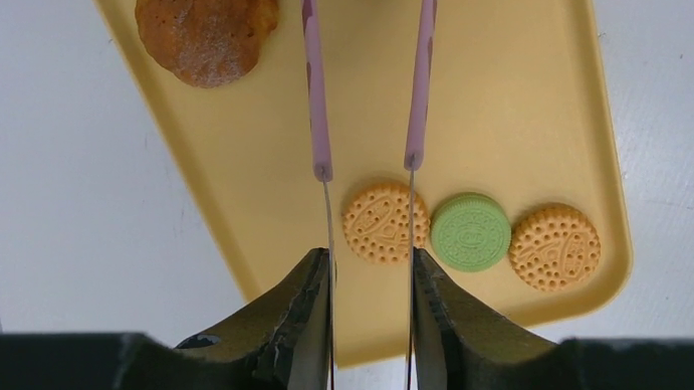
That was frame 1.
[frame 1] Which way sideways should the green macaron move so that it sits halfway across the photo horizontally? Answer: left
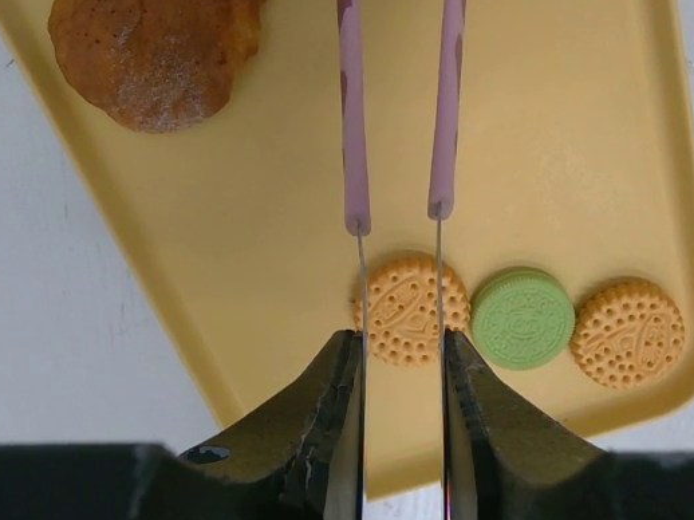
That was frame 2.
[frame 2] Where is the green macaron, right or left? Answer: right
